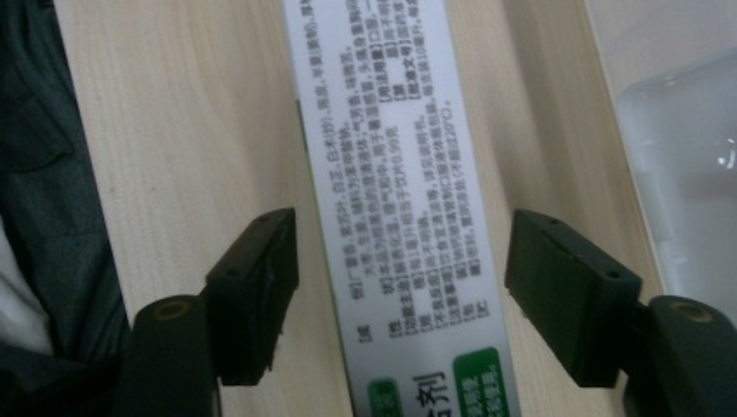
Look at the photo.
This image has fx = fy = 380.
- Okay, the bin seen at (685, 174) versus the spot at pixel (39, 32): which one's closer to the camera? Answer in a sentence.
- Of the bin seen at (685, 174) and the spot at pixel (39, 32), the one in front from the camera's view is the bin seen at (685, 174).
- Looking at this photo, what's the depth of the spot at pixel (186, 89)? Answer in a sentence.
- In camera coordinates, the spot at pixel (186, 89) has a depth of 150 mm.
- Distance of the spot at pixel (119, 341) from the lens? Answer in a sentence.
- The z-distance from the camera to the spot at pixel (119, 341) is 234 mm.
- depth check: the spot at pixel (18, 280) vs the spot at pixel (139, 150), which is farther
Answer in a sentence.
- Between the spot at pixel (18, 280) and the spot at pixel (139, 150), the greater distance from the camera belongs to the spot at pixel (18, 280).
